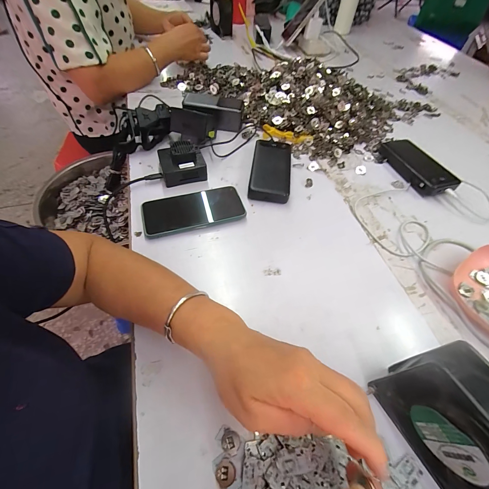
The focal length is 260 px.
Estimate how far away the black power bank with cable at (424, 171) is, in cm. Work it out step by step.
Edge pixels: (382, 143), (445, 191)
True size across the line of sight: about 16.1 cm
Apparent size = sqrt((445 - 382)^2 + (191 - 143)^2) = 79 px
Depth = focal length * true size / apparent size = 260 * 16.1 / 79 = 53.0 cm
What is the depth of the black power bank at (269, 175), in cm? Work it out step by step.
Edge pixels: (271, 140), (271, 202)
True size across the line of sight: about 11.9 cm
Apparent size = 202 - 140 = 62 px
Depth = focal length * true size / apparent size = 260 * 11.9 / 62 = 49.9 cm
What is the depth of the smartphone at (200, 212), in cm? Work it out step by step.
Edge pixels: (142, 221), (241, 200)
True size across the line of sight: about 16.8 cm
Apparent size = sqrt((241 - 142)^2 + (221 - 200)^2) = 101 px
Depth = focal length * true size / apparent size = 260 * 16.8 / 101 = 43.2 cm
